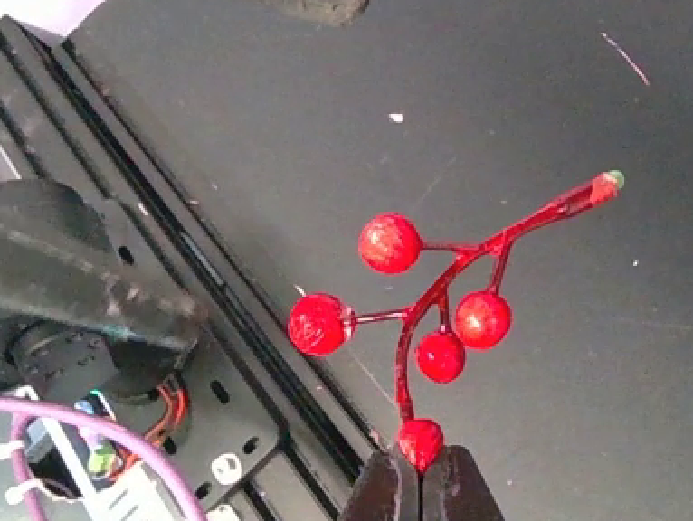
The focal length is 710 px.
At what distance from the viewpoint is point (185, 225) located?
0.449 m

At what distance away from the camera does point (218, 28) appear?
0.484 metres

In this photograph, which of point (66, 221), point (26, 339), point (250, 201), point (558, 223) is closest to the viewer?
point (26, 339)

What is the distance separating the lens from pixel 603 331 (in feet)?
1.108

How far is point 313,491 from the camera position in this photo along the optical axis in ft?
1.215

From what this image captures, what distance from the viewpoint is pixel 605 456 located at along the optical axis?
1.058 feet

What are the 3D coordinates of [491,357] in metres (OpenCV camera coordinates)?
(0.073, 0.049, 0.355)

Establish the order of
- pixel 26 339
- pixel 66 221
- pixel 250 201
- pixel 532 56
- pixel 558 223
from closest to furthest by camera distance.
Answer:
pixel 26 339 < pixel 66 221 < pixel 558 223 < pixel 532 56 < pixel 250 201

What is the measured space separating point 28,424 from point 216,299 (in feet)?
0.461

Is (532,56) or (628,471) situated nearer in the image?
(628,471)

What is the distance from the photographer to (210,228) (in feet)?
1.447

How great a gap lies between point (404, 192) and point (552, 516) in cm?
18.4

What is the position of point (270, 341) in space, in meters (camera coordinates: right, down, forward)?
(-0.043, 0.045, 0.408)

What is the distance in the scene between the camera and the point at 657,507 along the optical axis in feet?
1.014

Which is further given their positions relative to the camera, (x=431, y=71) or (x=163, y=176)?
(x=163, y=176)

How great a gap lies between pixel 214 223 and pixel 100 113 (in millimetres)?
137

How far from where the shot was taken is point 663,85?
359 mm

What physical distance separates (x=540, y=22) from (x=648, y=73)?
7.0 centimetres

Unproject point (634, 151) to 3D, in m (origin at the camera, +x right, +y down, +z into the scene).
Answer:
(0.149, -0.057, 0.355)

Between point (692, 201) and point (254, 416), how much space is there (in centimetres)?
24.9

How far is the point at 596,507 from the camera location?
318mm

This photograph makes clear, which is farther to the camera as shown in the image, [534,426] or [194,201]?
[194,201]

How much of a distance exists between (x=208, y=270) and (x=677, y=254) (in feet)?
0.872
